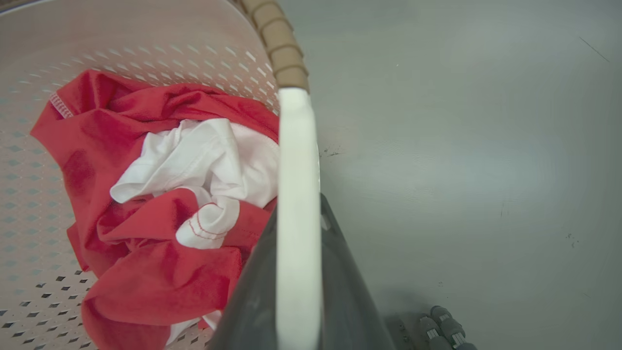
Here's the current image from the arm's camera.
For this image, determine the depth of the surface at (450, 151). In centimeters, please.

roughly 31.2 cm

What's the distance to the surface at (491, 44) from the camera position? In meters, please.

roughly 0.272 m

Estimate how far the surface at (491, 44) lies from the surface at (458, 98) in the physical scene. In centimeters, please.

roughly 6.7 cm

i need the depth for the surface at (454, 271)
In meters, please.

roughly 0.313 m

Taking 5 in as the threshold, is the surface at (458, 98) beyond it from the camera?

yes

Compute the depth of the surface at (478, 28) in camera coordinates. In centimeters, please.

roughly 26.9 cm

